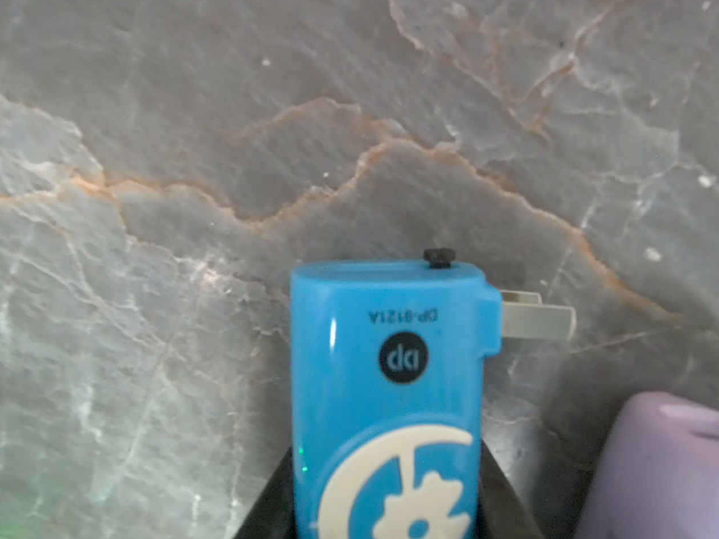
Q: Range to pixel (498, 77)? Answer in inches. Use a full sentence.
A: The distance between the camera and pixel (498, 77) comes out to 3.1 inches.
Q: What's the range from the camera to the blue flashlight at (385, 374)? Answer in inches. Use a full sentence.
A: Along the camera's viewing axis, the blue flashlight at (385, 374) is 2.4 inches out.
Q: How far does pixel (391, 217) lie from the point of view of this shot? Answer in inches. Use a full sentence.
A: The picture puts pixel (391, 217) at a depth of 3.4 inches.
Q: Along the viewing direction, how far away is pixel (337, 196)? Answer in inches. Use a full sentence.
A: Relative to the camera, pixel (337, 196) sits at a depth of 3.4 inches.
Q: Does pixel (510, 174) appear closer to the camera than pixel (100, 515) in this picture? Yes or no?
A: yes
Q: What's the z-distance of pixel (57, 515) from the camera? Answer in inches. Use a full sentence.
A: Measured from the camera, pixel (57, 515) is 4.2 inches away.
